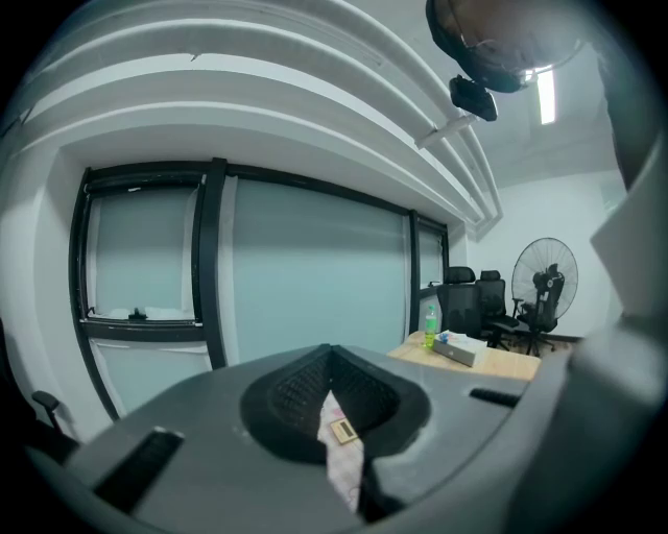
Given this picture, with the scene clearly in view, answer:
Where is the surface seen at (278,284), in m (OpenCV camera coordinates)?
(-0.325, 0.099, 0.881)

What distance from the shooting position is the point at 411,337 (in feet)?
3.012

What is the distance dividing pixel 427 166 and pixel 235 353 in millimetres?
1879

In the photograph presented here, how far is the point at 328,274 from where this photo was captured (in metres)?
1.046

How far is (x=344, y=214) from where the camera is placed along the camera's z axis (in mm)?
1126

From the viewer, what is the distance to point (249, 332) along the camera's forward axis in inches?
31.17

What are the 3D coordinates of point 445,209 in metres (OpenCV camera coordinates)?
(1.158, -0.608, 1.394)

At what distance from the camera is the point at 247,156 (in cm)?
65.2

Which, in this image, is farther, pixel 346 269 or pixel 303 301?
pixel 346 269

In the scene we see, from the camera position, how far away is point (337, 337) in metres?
1.078

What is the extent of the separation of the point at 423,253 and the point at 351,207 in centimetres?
108.7

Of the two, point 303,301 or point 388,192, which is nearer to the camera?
point 303,301

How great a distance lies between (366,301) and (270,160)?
1.156 m

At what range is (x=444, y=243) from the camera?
1961mm

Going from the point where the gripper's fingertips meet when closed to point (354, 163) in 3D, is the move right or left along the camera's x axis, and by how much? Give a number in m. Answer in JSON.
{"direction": "right", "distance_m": 0.103}

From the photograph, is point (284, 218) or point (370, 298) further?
point (370, 298)

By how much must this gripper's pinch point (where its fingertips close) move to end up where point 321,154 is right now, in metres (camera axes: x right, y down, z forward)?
(-0.070, -0.626, 0.591)

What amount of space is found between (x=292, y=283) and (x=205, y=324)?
20.41 inches

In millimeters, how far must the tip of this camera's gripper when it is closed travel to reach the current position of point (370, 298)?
1181

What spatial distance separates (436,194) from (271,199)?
147.2cm

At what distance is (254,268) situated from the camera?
814 mm

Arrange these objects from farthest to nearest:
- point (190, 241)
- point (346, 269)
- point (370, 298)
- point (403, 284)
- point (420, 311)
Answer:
point (420, 311)
point (403, 284)
point (370, 298)
point (346, 269)
point (190, 241)

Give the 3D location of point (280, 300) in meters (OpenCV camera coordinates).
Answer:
(-0.316, 0.198, 0.884)

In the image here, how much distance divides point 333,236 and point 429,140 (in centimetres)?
88.9

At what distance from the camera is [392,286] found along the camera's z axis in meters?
1.395

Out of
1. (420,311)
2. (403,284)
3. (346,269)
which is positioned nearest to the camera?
(346,269)

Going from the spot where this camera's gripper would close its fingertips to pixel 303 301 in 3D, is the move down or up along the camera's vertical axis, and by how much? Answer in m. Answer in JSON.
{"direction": "down", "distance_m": 0.164}
